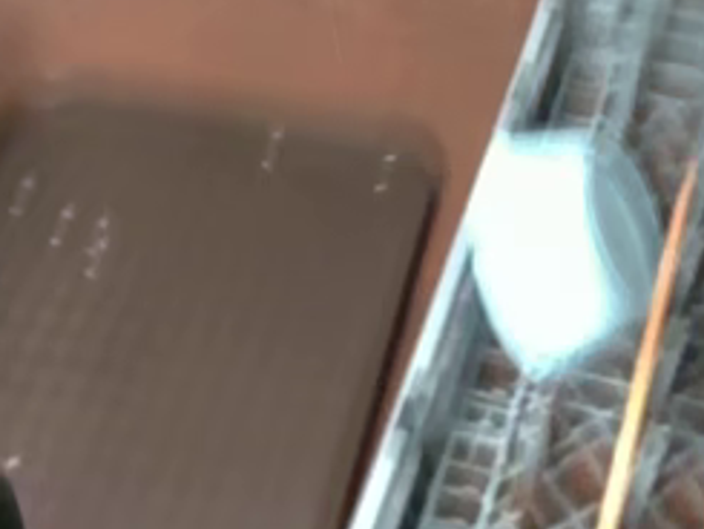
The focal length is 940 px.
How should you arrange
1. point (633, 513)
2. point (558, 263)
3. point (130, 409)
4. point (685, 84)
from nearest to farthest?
1. point (558, 263)
2. point (633, 513)
3. point (130, 409)
4. point (685, 84)

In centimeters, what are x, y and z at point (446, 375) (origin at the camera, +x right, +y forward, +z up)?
(4.7, 45.3, -5.3)

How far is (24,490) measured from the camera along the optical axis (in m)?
0.52

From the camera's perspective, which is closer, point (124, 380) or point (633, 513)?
point (633, 513)

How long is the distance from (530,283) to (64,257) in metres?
0.30

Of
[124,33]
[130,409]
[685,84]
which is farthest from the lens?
[124,33]

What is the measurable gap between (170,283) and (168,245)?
26mm

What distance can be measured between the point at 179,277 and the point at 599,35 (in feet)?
1.00

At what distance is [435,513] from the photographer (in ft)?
1.54

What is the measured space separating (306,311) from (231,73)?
20.0 centimetres

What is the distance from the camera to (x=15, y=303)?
1.914 feet

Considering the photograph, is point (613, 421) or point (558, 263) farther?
point (613, 421)

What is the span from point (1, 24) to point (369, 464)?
0.44m

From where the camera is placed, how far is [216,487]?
50.7 cm

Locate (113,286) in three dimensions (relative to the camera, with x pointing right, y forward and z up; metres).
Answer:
(-0.136, 0.579, -0.012)

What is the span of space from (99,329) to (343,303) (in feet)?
0.46

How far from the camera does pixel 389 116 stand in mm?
619

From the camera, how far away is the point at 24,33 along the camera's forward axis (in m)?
0.70

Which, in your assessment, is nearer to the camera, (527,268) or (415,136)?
(527,268)

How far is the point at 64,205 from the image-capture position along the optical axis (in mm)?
615

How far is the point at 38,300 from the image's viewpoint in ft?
1.91

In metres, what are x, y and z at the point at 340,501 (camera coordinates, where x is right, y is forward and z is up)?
(-0.003, 0.489, -0.120)

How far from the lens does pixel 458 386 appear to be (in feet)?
1.55
